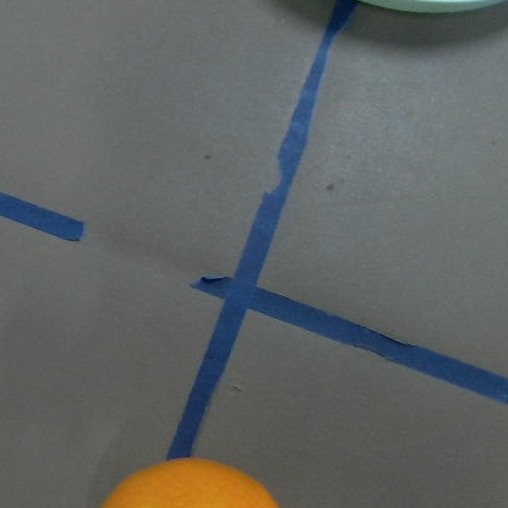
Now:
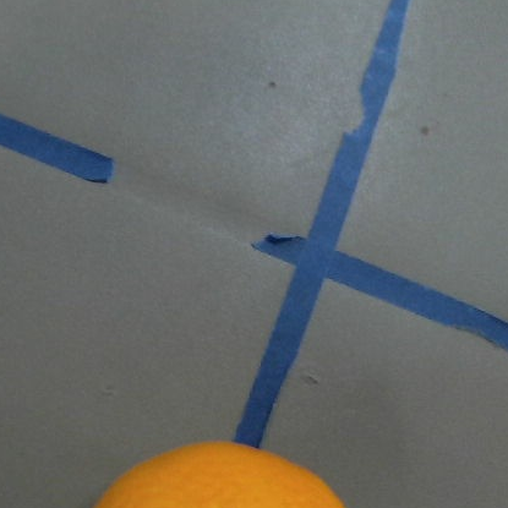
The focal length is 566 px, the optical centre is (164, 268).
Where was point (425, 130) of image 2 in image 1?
[330, 187]
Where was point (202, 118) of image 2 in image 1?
[152, 187]
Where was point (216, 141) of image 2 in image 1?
[162, 204]
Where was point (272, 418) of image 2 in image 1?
[205, 418]
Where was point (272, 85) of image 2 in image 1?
[207, 157]
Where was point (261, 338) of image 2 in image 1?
[197, 357]
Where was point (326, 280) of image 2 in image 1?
[248, 310]
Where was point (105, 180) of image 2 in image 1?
[78, 239]
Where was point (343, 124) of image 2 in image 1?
[264, 185]
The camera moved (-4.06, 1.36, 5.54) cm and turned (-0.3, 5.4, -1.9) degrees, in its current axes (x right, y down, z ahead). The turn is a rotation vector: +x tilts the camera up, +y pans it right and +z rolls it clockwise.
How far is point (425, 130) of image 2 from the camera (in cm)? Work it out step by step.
Same point in image 1: (330, 187)
Lens distortion: small
With the camera's turn undone = (330, 187) rotated by (0.3, -5.4, 1.9) degrees = (276, 190)
Parallax in x = 276 − 425 = -149 px
Pixels from centre = 276 − 164 = 112 px
Depth = (focal length × move right − pixels from centre × move ahead) / parallax = (566 × (-4.06) − 112 × 5.54) / (-149) = (-2297.96 − 620.48) / (-149) = -2918.44 / (-149) = 19.6 cm
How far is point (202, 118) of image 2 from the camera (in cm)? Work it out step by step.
Same point in image 1: (152, 187)
Lens distortion: small
With the camera's turn undone = (152, 187) rotated by (0.3, -5.4, 1.9) degrees = (101, 182)
Parallax in x = 101 − 202 = -101 px
Pixels from centre = 101 − 164 = -63 px
Depth = (focal length × move right − pixels from centre × move ahead) / parallax = (566 × (-4.06) − (-63) × 5.54) / (-101) = (-2297.96 − (-349.02)) / (-101) = -1948.94 / (-101) = 19.3 cm
